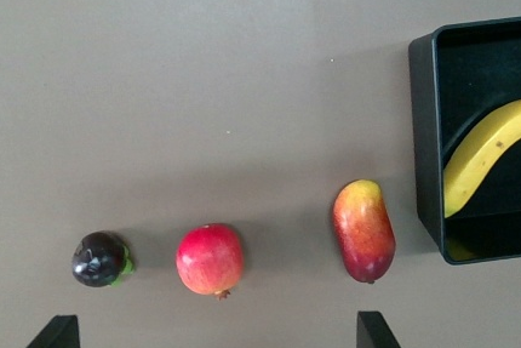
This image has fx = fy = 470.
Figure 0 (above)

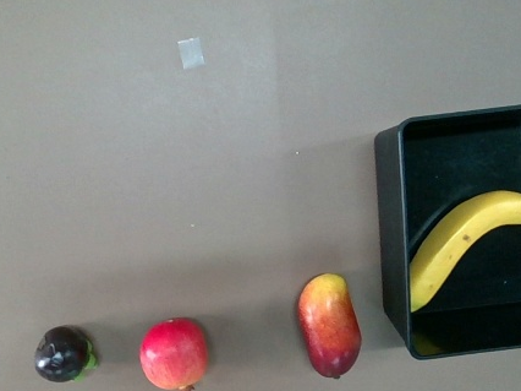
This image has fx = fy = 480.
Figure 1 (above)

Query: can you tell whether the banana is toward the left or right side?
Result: right
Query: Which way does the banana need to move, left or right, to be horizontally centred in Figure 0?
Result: left
